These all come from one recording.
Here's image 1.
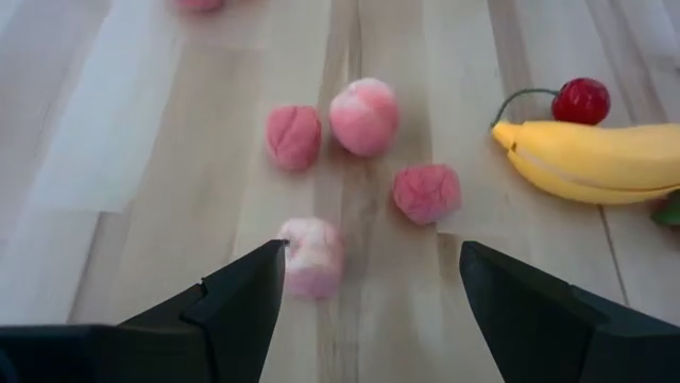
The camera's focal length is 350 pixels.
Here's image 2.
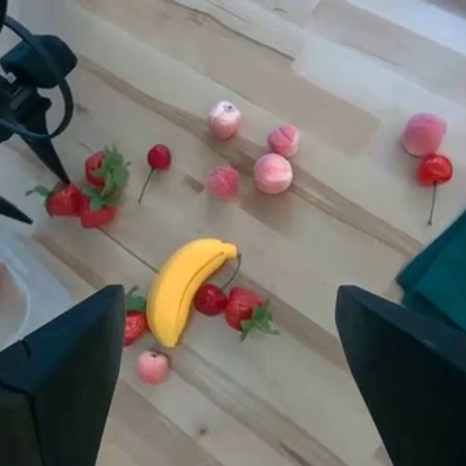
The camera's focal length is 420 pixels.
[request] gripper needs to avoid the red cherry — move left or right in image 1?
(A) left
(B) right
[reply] A
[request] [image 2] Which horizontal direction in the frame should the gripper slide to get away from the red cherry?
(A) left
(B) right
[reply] A
